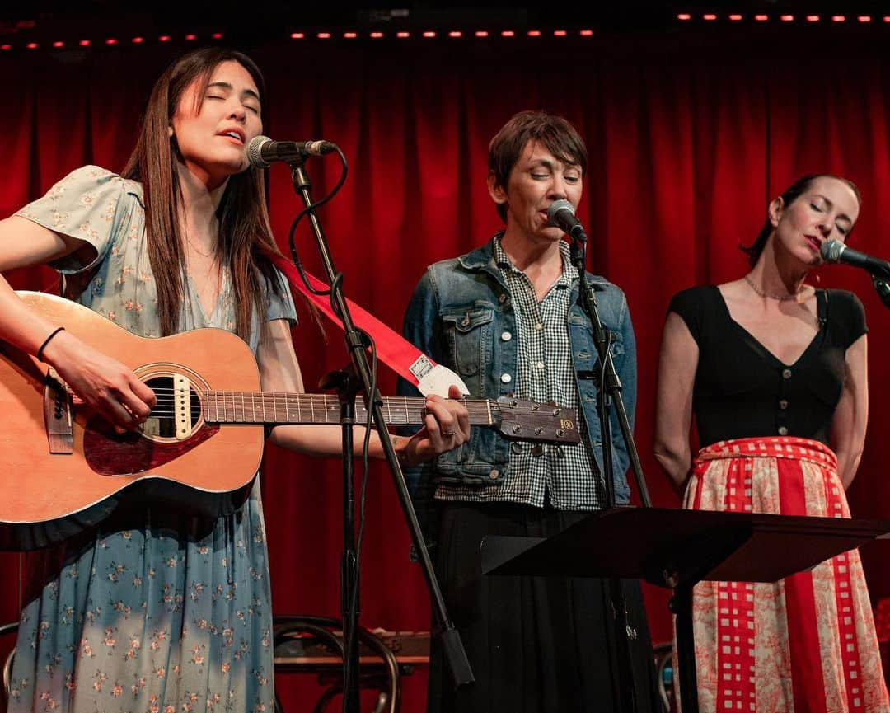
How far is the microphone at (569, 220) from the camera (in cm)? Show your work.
Opposite edges: (561, 198), (582, 241)
Real size parallel to the image plane ≈ 13.2 cm
Apparent size = √((582 - 561)² + (241 - 198)²) = 48 px
Focal length ≈ 1080 px
Distance from the camera = focal length × real size / apparent size = 1080 × 13.2 / 48 = 297.0 cm
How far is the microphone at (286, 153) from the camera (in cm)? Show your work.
Opposite edges: (246, 150), (336, 150)
Real size parallel to the image plane ≈ 19.8 cm
Apparent size = 336 - 246 = 90 px
Distance from the camera = focal length × real size / apparent size = 1080 × 19.8 / 90 = 237.6 cm
